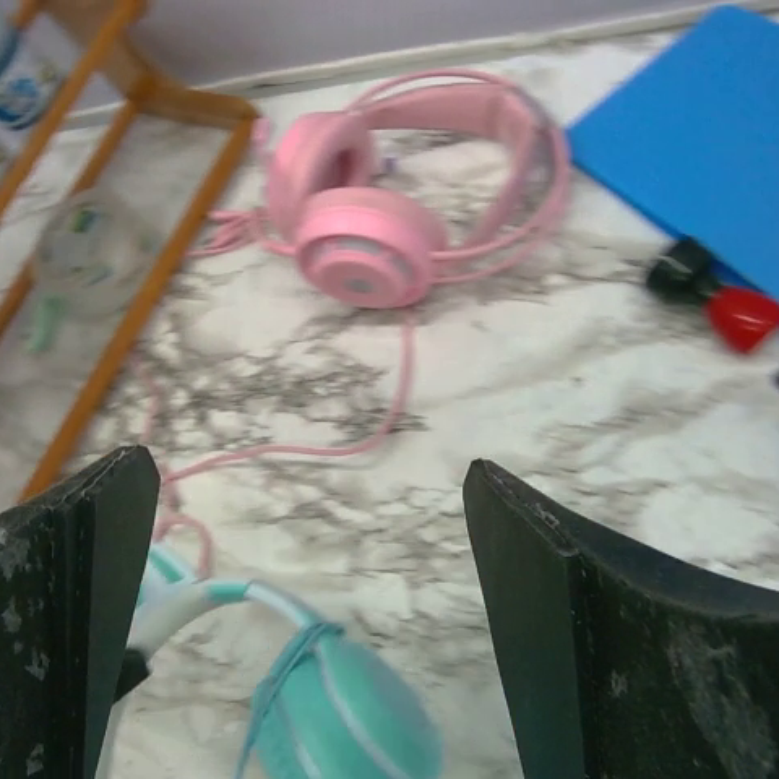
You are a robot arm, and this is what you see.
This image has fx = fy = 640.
[request] What is the distance that the fingertips are from the pink headphones seen at x=369, y=244? A rough figure will do.
[reply] 29 centimeters
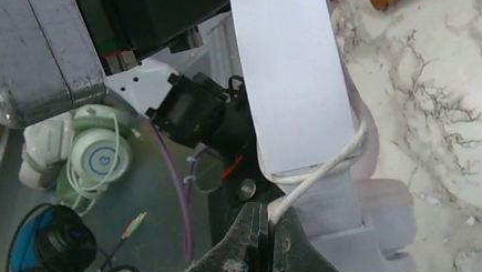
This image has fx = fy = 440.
[request] What is the distance that the fingertips are from the headband seen at x=275, y=31? A rough figure will do.
[reply] 6 centimeters
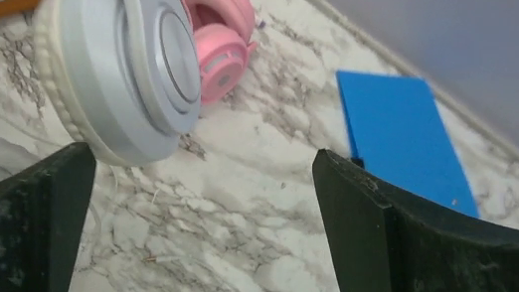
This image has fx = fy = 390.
[request] What is the distance that the fingertips are from the ear cup seen at x=108, y=66? A rough figure will do.
[reply] 5 centimeters
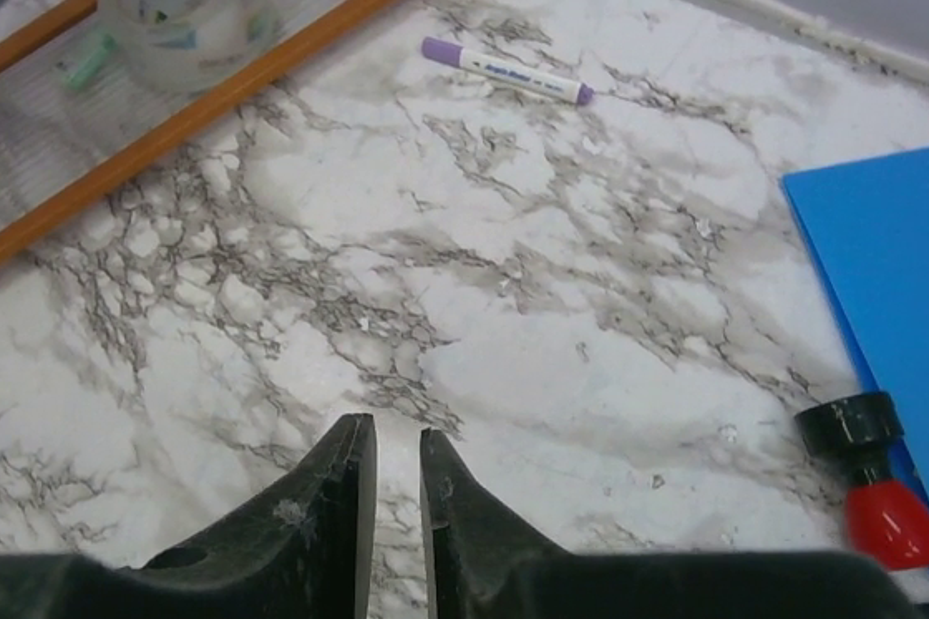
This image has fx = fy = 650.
[request] What is the distance that the fingertips are from the purple marker seen at x=506, y=70? A rough figure will do.
[reply] 36 centimeters
